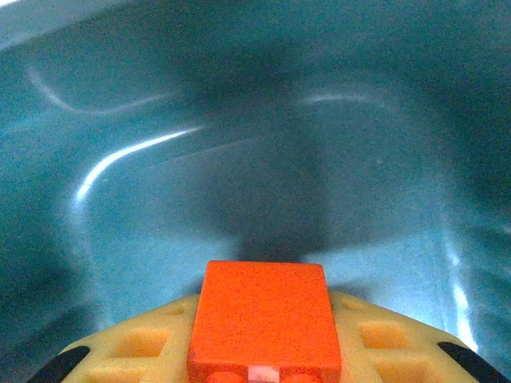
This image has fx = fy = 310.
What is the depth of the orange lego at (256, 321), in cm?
6.9
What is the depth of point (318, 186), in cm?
10.4
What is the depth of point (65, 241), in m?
0.11
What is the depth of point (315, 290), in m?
0.08
